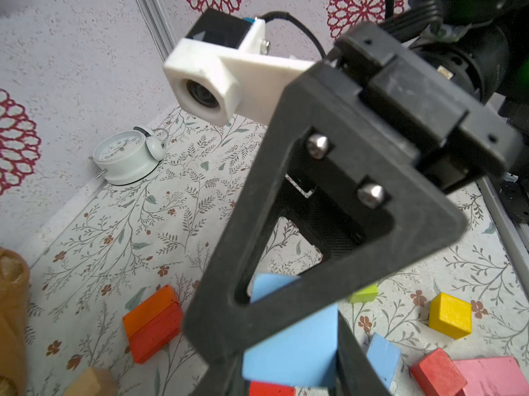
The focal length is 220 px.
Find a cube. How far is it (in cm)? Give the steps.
Pixel: (451, 311)
Edges: (444, 333), (458, 299)
Size in pixels = sqrt((458 - 444)**2 + (333 - 299)**2) = 37 px
Physical size ~ 3.9 cm
Depth = focal length * physical size / size in pixels = 220 * 3.9 / 37 = 23.2 cm
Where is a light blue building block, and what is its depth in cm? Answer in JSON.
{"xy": [383, 352], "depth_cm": 23.2}
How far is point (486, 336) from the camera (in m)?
0.243
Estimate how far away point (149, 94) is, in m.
0.582
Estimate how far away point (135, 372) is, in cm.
24.9
